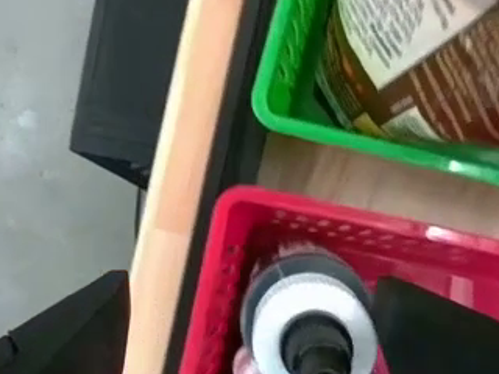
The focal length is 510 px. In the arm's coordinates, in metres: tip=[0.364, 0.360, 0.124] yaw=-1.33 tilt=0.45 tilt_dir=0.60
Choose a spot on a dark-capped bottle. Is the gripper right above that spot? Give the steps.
Dark-capped bottle: at (311, 332)
Going straight down, the gripper lands at: (256, 291)
Offset right in the image ≈ 0.012 m
Offset up in the image ≈ -0.008 m
Image right, in the arm's axes = (cos(yaw), sin(yaw)) = (cos(-1.33), sin(-1.33)) = (0.238, -0.971)
Image up, in the arm's axes = (-sin(yaw), cos(yaw)) = (0.971, 0.238)
Move = offset right × image right + offset up × image up = 0.012 × (0.238, -0.971) + (-0.008) × (0.971, 0.238) = (-0.005, -0.014) m
Target = tip + move = (0.364, 0.360) + (-0.005, -0.014) = (0.359, 0.346) m
Distance to move = √((-0.005)² + (-0.014)²) = 0.015 m
Lined up (within 0.02 m)? 0.015 < 0.02, so yes
